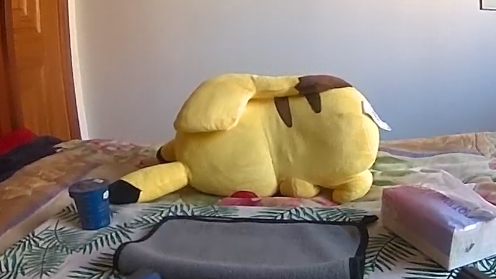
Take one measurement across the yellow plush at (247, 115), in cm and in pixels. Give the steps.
True size ~ 21.4 cm
Edge pixels: (247, 74), (248, 190)
Apparent size = sqrt((248 - 247)**2 + (190 - 74)**2) = 116 px
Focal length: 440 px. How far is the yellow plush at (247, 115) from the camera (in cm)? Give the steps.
Distance from the camera = focal length * true size / apparent size = 440 * 21.4 / 116 = 81.2 cm
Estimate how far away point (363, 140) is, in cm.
76.5
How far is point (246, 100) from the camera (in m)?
0.787
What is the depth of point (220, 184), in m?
0.775
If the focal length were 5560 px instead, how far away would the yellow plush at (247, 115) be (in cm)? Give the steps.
Distance from the camera = focal length * true size / apparent size = 5560 * 21.4 / 116 = 1025.7 cm
